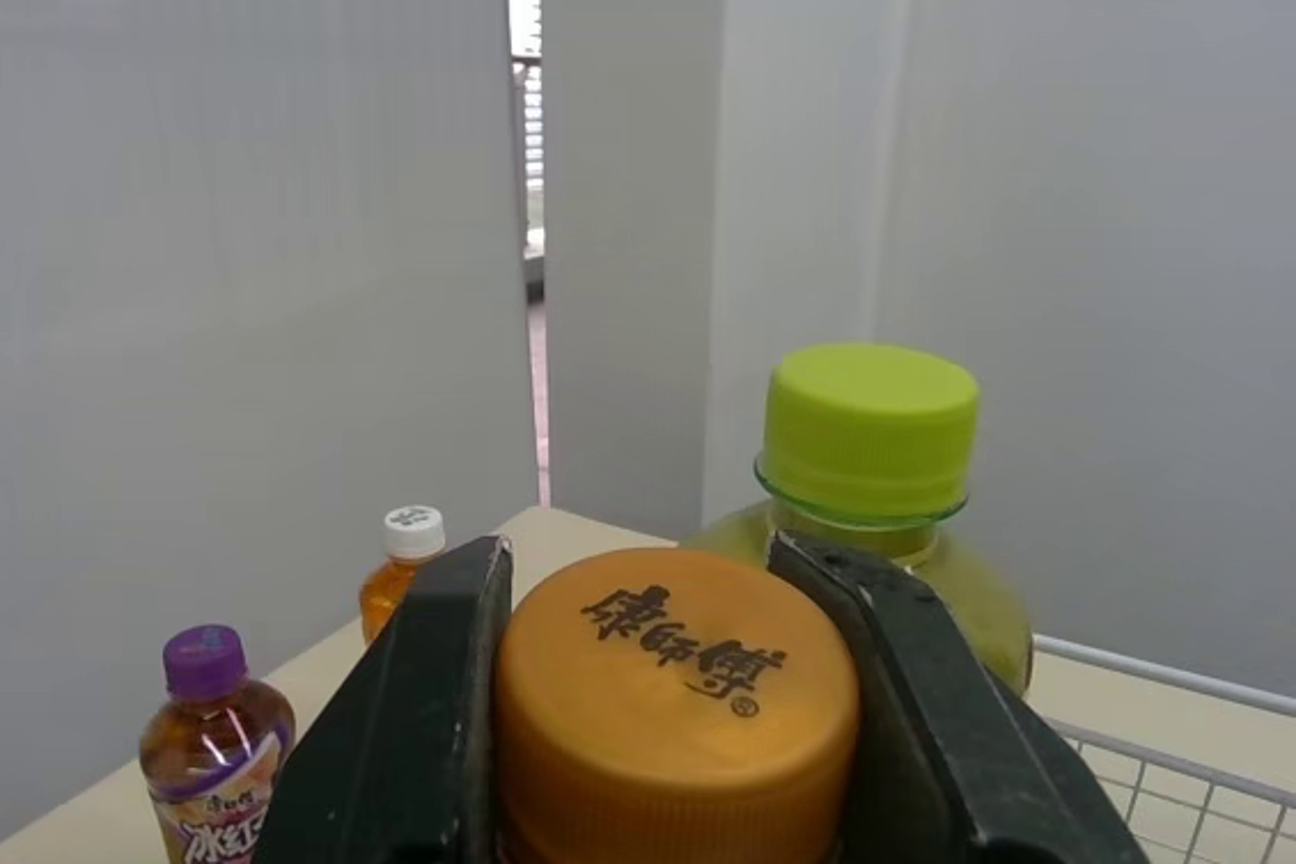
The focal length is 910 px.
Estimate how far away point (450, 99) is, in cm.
77.6
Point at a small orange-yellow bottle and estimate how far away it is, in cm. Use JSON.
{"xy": [416, 525], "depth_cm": 40.3}
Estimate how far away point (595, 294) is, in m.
0.848
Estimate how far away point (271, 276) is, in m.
0.672
